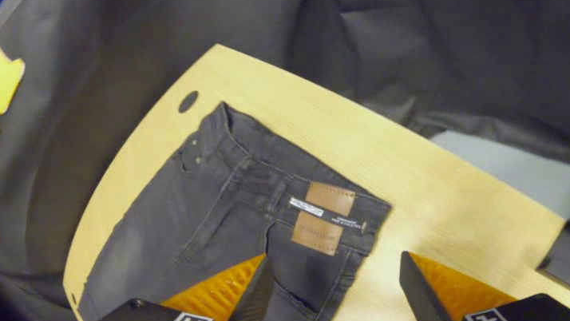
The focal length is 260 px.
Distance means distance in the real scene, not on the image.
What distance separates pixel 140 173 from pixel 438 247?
47.6 cm

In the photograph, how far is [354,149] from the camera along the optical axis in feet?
0.757

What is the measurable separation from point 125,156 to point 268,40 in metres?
0.490

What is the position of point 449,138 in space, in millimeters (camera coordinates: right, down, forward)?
(628, -95, 833)

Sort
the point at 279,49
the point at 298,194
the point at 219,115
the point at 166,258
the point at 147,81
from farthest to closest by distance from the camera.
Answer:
the point at 279,49
the point at 147,81
the point at 219,115
the point at 166,258
the point at 298,194

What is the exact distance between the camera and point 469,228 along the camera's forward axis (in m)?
0.149

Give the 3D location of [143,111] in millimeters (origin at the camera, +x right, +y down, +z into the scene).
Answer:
(-367, -134, 572)

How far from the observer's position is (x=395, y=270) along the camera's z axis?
0.533 ft

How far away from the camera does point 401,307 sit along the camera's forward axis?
146mm

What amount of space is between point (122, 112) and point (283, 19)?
1.624 feet

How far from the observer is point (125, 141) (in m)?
0.567

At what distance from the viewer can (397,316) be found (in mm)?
143

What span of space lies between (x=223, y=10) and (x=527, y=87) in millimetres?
939

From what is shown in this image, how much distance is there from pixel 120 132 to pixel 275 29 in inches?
19.84

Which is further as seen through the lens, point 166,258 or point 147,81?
point 147,81

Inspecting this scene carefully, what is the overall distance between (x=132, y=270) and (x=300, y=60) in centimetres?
74.2

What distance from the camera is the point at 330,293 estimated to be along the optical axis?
171 mm

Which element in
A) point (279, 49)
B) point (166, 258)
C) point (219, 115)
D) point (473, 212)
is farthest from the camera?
point (279, 49)

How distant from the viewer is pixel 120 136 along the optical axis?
0.558 metres

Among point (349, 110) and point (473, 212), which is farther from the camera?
point (349, 110)

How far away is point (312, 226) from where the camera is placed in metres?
0.201

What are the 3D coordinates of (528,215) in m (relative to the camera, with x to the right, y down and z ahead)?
(0.182, 0.052, 0.125)
